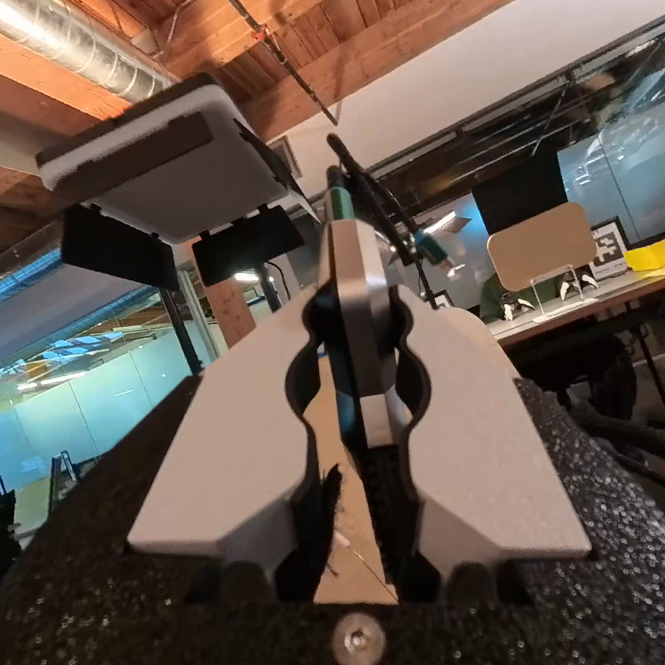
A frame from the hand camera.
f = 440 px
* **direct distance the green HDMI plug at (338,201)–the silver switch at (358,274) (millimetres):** 48
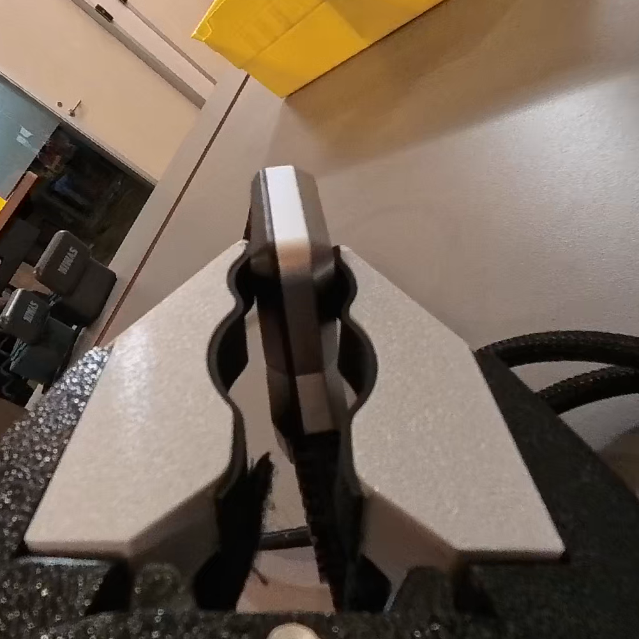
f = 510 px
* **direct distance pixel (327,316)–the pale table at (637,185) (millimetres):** 120
